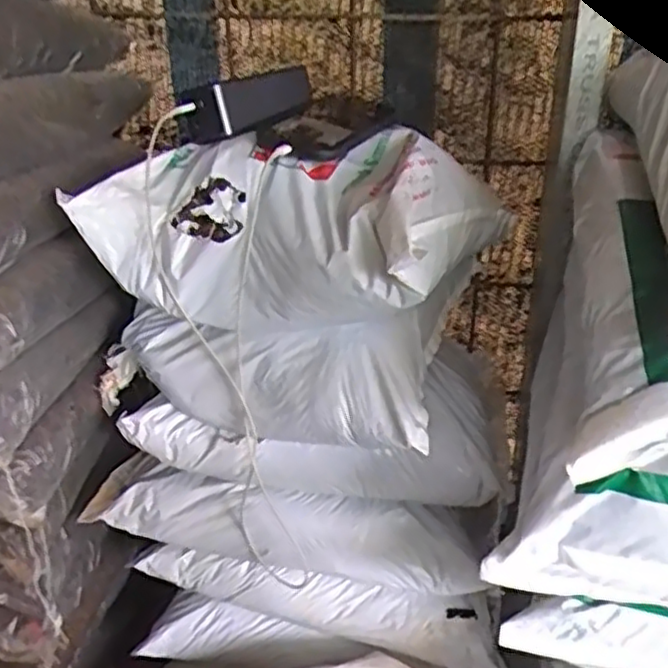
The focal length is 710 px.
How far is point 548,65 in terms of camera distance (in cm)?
73.9

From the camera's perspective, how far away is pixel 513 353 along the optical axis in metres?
0.91

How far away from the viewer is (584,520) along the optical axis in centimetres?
48.5

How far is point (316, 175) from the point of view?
61.0 centimetres

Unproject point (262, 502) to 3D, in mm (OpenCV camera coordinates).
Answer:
(-70, 166, 699)

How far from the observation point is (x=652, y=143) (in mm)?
531

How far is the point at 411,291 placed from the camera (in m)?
0.54

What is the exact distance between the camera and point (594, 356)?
468mm

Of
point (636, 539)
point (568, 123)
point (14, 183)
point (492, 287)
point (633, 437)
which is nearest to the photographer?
point (633, 437)

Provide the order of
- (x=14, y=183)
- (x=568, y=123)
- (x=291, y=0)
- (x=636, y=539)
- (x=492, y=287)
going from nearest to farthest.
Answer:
1. (x=636, y=539)
2. (x=14, y=183)
3. (x=568, y=123)
4. (x=291, y=0)
5. (x=492, y=287)

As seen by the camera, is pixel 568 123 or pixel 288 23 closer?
pixel 568 123

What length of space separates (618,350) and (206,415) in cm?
38.8

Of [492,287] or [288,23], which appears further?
[492,287]

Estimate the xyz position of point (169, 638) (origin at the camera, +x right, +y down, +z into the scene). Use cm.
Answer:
(-18.6, 34.4, 80.0)

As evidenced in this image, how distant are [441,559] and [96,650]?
475 millimetres

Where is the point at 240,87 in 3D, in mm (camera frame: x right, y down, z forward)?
(-84, -221, 637)

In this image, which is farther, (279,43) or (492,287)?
(492,287)

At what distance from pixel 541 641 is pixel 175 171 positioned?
497mm

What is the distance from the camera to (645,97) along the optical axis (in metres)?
0.58

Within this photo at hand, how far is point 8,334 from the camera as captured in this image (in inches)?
22.45

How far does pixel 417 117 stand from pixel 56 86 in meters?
0.38

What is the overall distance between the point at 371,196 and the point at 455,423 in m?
0.23

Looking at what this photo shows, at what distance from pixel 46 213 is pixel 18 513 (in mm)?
264
